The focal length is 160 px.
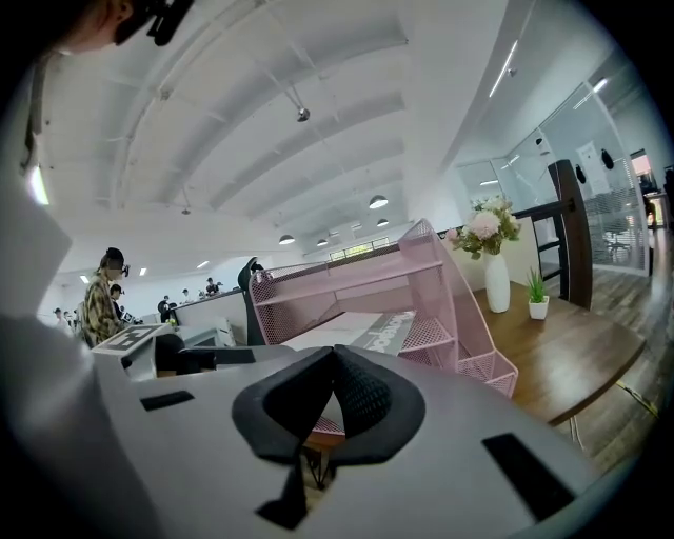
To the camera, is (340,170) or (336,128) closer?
(336,128)

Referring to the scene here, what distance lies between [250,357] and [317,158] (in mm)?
4005

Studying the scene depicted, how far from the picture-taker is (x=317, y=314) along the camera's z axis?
1.160ft

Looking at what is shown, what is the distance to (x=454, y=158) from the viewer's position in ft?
5.980

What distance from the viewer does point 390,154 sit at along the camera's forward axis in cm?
333.7

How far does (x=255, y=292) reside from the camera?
202mm

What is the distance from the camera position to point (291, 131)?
2.379 meters

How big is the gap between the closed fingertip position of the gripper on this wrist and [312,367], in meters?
0.028

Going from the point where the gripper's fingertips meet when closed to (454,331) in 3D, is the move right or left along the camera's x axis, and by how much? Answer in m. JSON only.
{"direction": "right", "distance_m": 0.125}

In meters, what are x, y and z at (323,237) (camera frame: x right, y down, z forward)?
(-0.414, -1.120, 6.068)

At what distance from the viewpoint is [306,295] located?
0.167 meters

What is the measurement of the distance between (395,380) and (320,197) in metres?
5.126

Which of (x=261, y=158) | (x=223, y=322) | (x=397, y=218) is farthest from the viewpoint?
(x=397, y=218)

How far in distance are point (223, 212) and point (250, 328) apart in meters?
4.848

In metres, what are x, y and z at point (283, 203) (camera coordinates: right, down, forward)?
(-1.577, -1.952, 4.644)

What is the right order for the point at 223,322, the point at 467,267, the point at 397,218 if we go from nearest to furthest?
the point at 467,267 → the point at 223,322 → the point at 397,218

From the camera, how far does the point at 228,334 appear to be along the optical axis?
1.008 m

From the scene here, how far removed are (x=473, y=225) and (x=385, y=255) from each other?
38.8cm

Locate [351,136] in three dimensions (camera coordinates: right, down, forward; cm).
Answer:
(34.5, -268.6, 274.0)

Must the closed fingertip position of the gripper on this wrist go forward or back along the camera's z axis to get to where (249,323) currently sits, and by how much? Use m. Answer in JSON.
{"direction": "forward", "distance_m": 0.805}

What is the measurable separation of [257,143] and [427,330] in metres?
3.666

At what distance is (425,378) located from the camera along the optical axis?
5.9 centimetres

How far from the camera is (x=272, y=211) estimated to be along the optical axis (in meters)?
4.881

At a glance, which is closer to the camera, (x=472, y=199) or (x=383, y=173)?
(x=472, y=199)

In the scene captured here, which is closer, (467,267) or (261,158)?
(467,267)

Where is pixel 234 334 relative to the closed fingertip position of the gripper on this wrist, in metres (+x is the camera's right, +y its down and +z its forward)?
(-0.795, 0.492, 0.990)

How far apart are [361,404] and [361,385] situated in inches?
0.48
